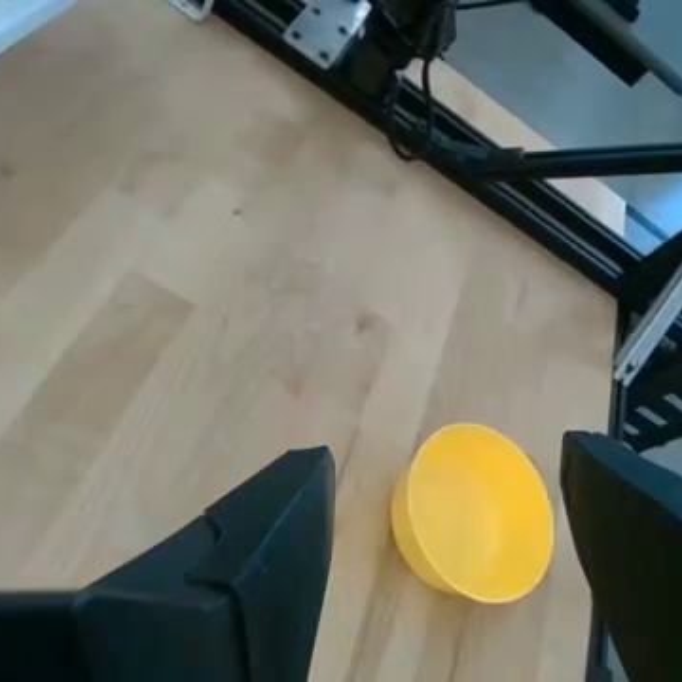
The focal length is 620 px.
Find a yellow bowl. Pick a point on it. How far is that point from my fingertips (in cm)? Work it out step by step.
Where the fingertips would meet: pixel (442, 454), depth: about 11.0 cm
Yellow bowl: pixel (470, 512), depth: about 45.1 cm
Ahead = object depth - fingertip depth = 45.1 - 11.0 = 34.1 cm
Right of the fingertips: about 5.2 cm
Down from the fingertips: about 10.3 cm
Distance = sqrt(ahead^2 + right^2 + down^2) = sqrt(34.1^2 + 5.2^2 + 10.3^2) = 36.0 cm
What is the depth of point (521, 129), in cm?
72.7
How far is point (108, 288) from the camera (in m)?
0.40
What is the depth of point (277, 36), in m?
0.56
